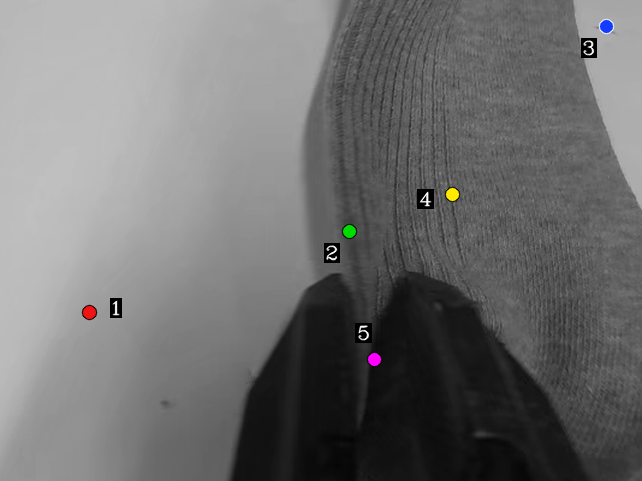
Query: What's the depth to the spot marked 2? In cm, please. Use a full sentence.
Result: The camera sees the spot marked 2 at a depth of 9.8 cm.
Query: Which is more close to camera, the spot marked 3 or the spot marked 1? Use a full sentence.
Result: Looking at the spot marked 3 and the spot marked 1, what sits nearer the lens is the spot marked 1.
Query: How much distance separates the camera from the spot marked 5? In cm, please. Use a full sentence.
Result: In camera coordinates, the spot marked 5 has a depth of 8.4 cm.
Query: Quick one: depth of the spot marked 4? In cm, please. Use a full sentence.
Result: The estimated depth of the spot marked 4 from the camera is 11.0 cm.
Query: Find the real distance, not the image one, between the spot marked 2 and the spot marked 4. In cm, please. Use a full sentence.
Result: In the real scene, the spot marked 2 and the spot marked 4 are separated by 2.9 cm, point to point.
